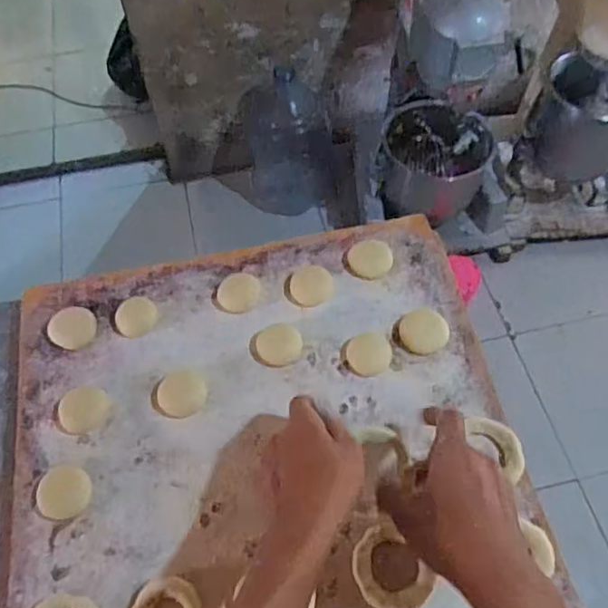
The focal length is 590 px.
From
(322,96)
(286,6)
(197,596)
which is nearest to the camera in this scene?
(197,596)

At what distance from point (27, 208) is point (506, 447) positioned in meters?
1.896

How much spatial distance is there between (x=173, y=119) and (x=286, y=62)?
15.81 inches

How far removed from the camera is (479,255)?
67.76 inches

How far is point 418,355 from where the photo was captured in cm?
54.4

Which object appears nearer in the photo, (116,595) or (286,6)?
(116,595)

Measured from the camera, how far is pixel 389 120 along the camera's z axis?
1646 mm

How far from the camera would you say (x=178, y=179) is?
1.935 meters

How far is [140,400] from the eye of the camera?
52.8 cm

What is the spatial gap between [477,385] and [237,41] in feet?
4.690

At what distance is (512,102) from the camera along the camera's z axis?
1.844 metres

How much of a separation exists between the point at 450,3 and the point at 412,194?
1.585 ft

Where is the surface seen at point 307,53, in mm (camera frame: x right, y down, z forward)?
(10, -720, 1681)

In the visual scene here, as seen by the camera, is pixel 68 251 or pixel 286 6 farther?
pixel 68 251

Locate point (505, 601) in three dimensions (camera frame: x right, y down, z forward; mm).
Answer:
(113, 167, 330)

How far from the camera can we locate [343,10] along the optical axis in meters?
1.659

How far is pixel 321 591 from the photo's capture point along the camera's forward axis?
0.442m

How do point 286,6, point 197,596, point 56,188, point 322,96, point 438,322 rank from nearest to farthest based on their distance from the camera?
point 197,596 → point 438,322 → point 286,6 → point 322,96 → point 56,188

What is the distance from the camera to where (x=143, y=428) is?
51.8 cm

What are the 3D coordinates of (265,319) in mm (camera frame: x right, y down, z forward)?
(-37, 15, 566)

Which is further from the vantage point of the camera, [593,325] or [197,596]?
[593,325]

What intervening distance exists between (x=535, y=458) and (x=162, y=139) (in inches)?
56.03

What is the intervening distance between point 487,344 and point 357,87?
0.849 meters
